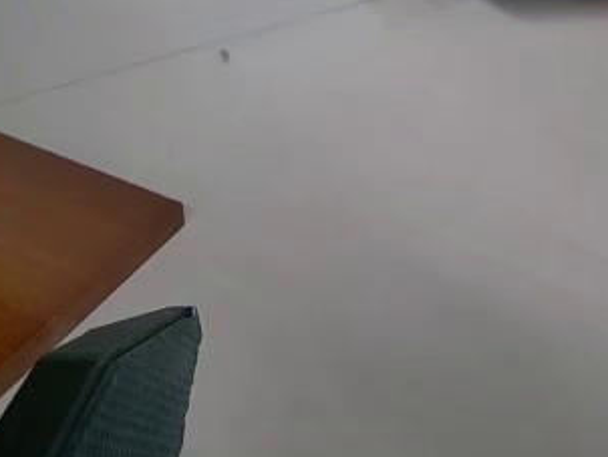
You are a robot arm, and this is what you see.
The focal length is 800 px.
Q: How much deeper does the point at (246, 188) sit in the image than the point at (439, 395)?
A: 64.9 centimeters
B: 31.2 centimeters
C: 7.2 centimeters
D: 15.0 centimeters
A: C
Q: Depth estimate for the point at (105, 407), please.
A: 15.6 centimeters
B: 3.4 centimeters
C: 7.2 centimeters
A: C
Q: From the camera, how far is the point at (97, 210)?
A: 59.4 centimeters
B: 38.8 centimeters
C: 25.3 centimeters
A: C
